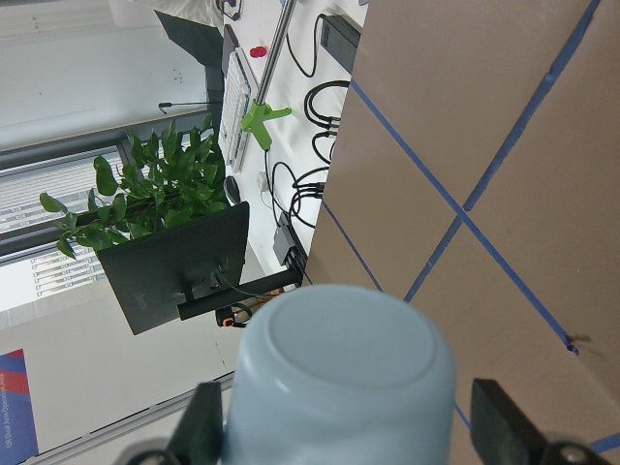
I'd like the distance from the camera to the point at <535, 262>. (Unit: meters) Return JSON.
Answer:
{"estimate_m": 0.408}
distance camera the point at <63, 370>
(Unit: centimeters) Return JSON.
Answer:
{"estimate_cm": 228.7}
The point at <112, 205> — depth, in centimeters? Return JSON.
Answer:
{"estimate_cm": 276.5}
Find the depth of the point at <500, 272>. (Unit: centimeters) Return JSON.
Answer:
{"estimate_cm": 45.1}
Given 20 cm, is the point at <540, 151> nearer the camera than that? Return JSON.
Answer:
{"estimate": false}
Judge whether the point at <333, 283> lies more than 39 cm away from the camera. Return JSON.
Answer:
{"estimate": true}
